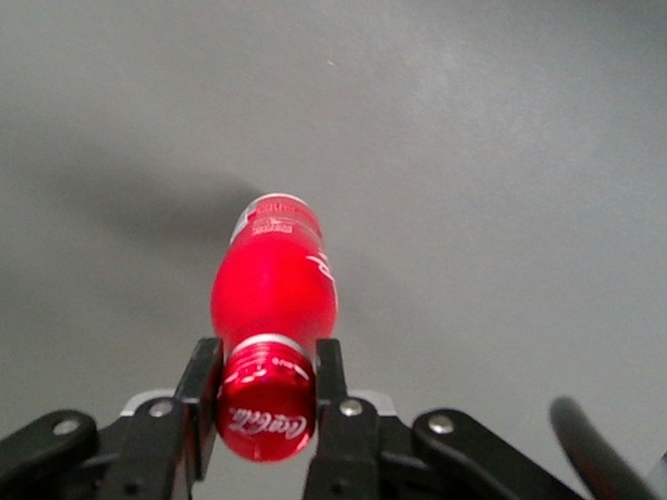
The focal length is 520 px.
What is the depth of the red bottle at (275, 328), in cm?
17.6
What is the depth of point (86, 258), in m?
0.363
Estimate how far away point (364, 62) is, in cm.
34.6
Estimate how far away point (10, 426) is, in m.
0.388
